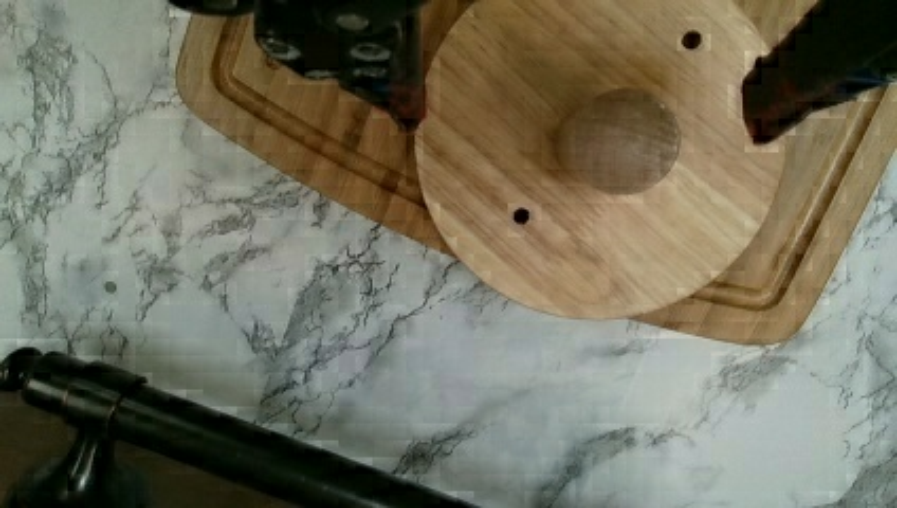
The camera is 30.2 cm above the counter.
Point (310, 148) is 1.8 cm above the counter.
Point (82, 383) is 8.5 cm above the counter.
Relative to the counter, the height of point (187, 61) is 1.9 cm.
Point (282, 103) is 1.8 cm above the counter.
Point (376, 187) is 1.8 cm above the counter.
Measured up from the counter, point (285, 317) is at 0.0 cm.
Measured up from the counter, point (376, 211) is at 1.9 cm.
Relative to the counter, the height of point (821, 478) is 0.0 cm.
